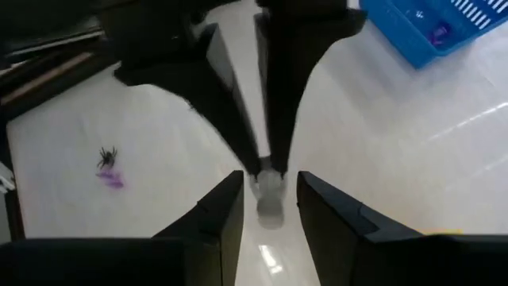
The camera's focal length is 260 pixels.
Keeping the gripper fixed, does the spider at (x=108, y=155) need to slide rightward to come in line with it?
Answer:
Yes.
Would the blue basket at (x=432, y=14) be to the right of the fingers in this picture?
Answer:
Yes.
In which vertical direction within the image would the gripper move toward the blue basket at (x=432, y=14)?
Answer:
Up.
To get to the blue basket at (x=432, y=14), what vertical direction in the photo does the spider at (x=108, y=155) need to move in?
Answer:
Up.
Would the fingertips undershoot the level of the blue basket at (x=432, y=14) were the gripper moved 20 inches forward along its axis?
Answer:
No.
